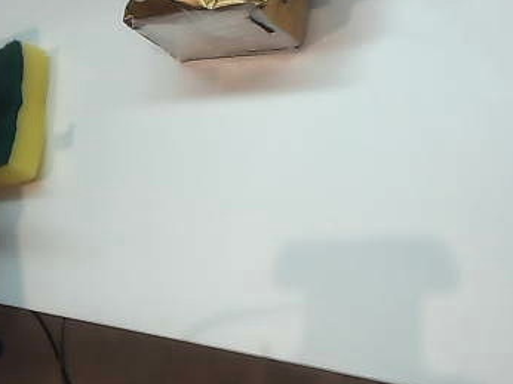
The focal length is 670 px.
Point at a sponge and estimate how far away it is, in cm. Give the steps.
Location: (8, 83)
Opposite edges: (0, 186), (10, 43)
Size in pixels = sqrt((10 - 0)^2 + (186 - 43)^2) = 143 px
Physical size: about 11.0 cm
Depth = focal length * physical size / size in pixels = 670 * 11.0 / 143 = 51.5 cm
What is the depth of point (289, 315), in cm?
36.6
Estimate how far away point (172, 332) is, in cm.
41.7
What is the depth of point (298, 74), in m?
0.385
